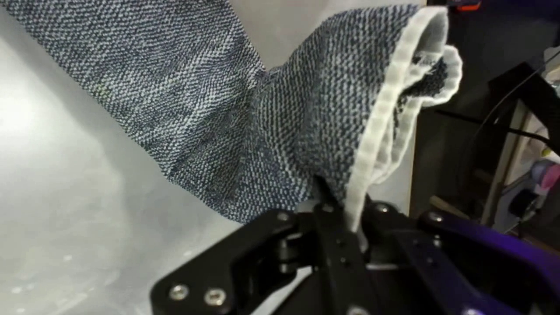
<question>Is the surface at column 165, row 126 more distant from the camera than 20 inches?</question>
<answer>No</answer>
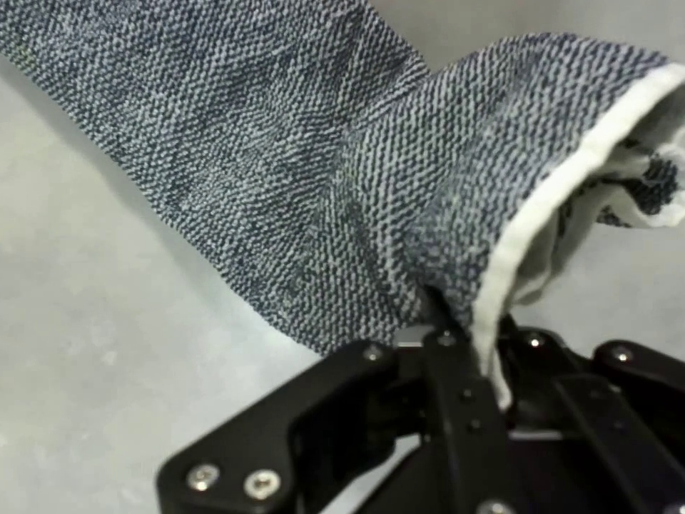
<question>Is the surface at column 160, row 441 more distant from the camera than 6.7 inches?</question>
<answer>Yes</answer>
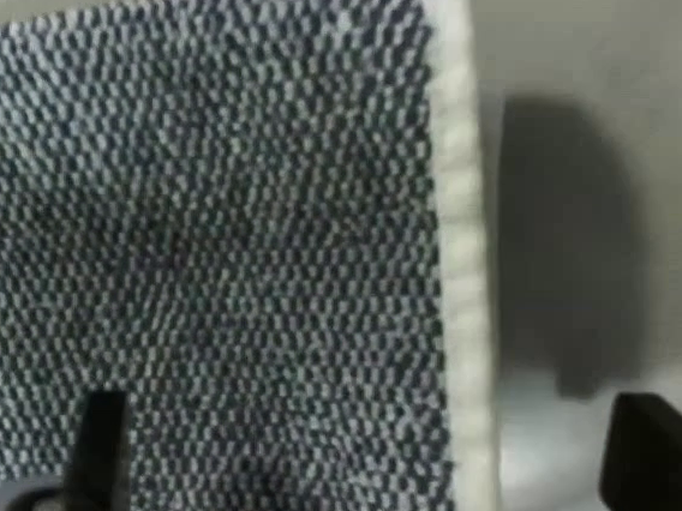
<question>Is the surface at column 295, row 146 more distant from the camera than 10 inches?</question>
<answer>No</answer>
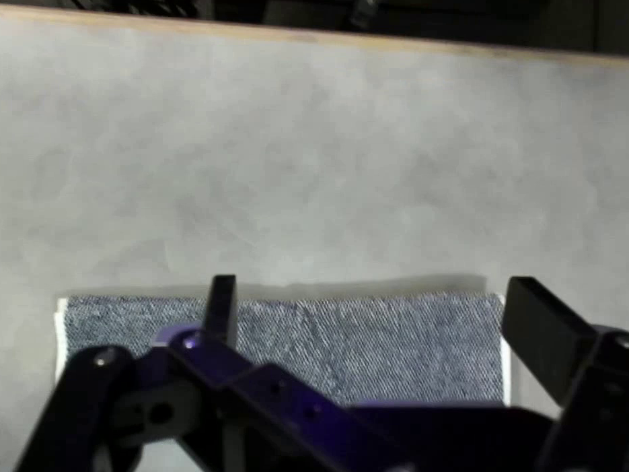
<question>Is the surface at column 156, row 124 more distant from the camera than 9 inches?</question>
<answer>Yes</answer>
